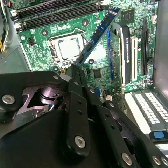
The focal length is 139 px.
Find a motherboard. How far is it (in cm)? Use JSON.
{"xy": [100, 75], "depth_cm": 29.2}
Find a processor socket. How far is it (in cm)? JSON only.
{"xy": [67, 47], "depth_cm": 26.2}
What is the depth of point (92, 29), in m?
0.247
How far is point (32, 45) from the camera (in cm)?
26.5
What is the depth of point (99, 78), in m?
0.298
